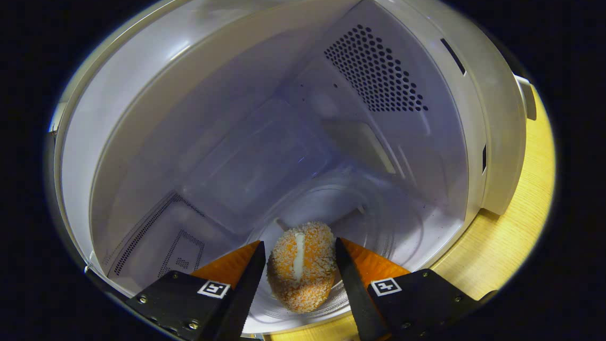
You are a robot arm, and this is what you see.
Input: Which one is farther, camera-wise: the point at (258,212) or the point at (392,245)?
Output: point at (258,212)
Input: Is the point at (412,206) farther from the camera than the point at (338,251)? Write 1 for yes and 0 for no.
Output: 1
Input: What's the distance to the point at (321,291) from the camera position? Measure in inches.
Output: 3.8
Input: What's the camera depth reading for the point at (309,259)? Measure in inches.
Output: 4.4
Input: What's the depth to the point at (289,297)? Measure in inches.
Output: 3.7
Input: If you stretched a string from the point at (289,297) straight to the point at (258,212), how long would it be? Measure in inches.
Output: 9.2
